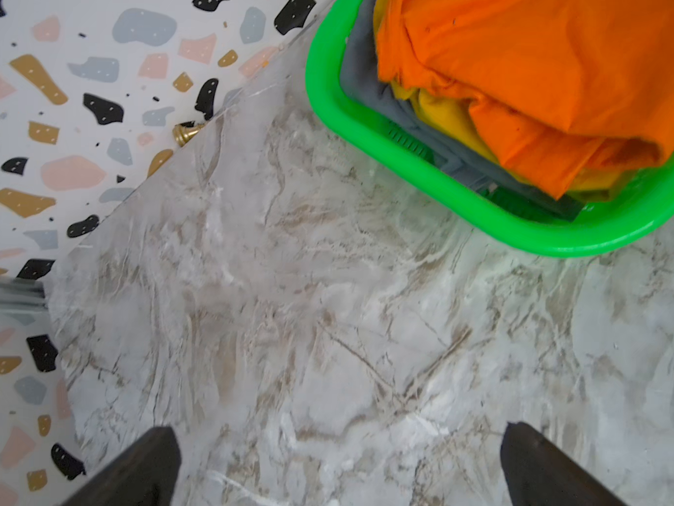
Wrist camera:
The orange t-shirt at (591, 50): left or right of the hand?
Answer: right
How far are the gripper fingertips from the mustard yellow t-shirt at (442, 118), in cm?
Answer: 22.5 centimeters
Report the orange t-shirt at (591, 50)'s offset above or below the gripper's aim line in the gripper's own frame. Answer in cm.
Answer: 10.0 centimeters up
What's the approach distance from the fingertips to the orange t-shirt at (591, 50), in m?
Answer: 0.172 meters
